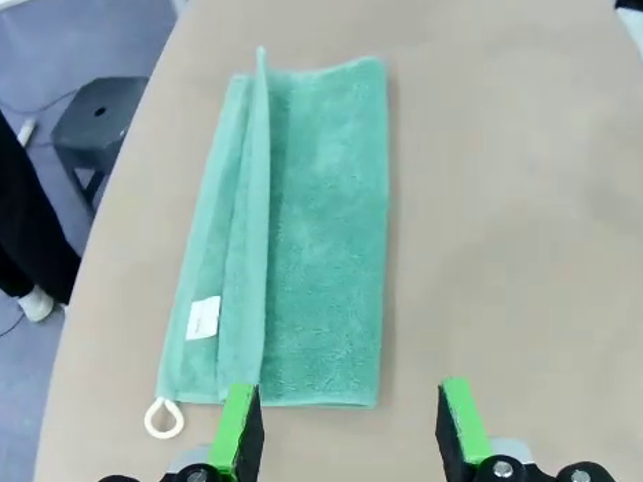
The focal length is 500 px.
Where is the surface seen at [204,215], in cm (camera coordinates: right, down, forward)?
(-10.6, -2.4, 44.4)

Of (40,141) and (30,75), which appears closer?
(40,141)

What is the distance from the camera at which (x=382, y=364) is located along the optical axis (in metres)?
0.358

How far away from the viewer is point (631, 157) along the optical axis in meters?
0.430

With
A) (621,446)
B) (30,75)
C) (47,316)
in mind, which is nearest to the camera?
(621,446)

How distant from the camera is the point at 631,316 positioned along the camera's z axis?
1.150 ft

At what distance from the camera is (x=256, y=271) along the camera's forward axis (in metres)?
0.407

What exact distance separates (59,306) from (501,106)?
4.732 ft

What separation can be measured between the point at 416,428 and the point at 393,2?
50.8cm

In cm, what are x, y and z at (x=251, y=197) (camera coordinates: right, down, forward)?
(-6.2, -3.8, 43.8)

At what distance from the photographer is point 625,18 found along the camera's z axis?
73.4 centimetres

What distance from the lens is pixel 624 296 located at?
0.360 meters

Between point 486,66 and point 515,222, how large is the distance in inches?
8.06

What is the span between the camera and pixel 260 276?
404 millimetres

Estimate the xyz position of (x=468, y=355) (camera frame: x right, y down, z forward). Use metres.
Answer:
(0.109, 0.085, 0.353)

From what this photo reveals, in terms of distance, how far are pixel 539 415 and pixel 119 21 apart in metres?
2.580

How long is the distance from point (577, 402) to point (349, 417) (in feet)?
0.562

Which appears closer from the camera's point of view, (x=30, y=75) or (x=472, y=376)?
(x=472, y=376)

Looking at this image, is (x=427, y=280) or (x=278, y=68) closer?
(x=427, y=280)

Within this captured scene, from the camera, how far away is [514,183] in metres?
0.427

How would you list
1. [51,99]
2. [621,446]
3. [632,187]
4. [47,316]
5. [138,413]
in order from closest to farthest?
[621,446] < [138,413] < [632,187] < [47,316] < [51,99]

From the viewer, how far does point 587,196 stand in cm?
41.2

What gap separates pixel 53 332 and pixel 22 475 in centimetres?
45.7
